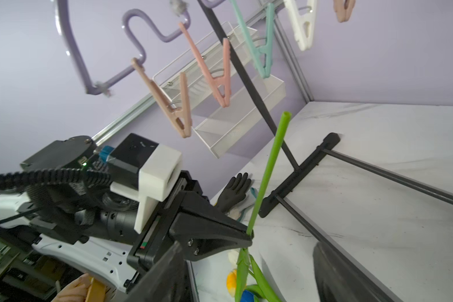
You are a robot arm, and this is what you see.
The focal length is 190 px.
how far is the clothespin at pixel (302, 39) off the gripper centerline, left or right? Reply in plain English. Should be 54 millimetres to the right.
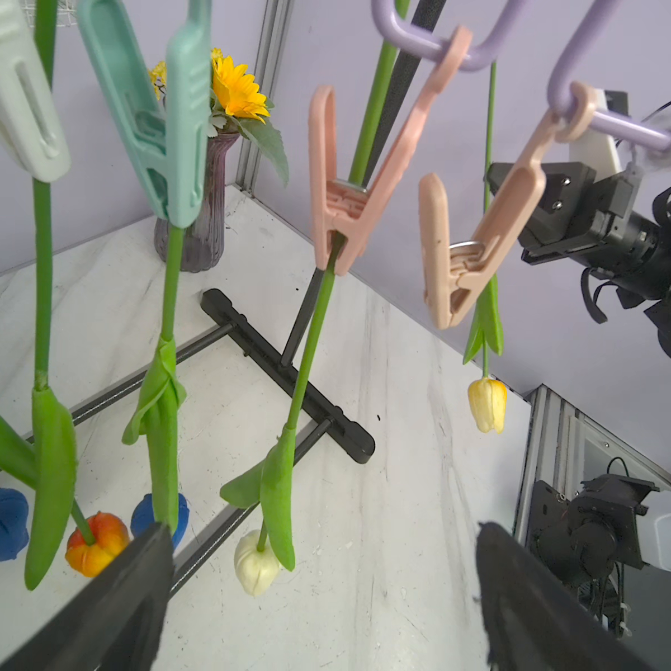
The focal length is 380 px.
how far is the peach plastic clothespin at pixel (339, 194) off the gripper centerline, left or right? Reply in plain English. Should be 3 millimetres to the right.
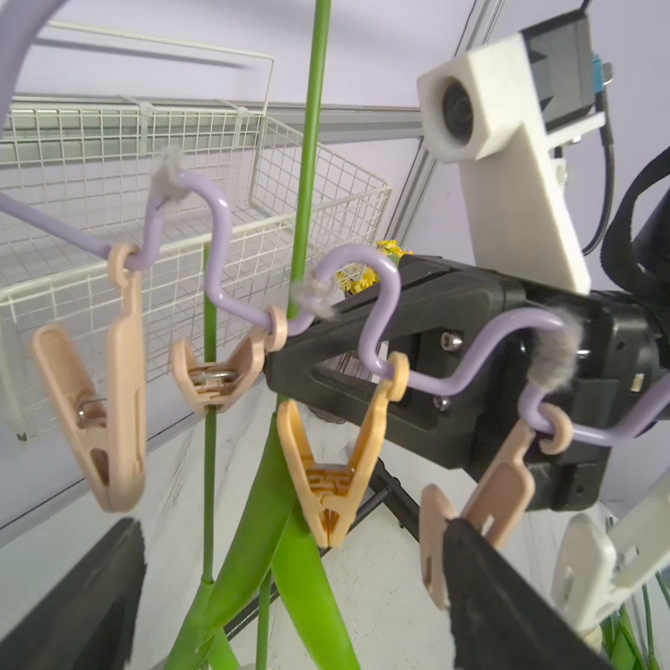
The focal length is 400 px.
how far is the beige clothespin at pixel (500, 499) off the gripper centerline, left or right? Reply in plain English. Should be 60 millimetres to the right.
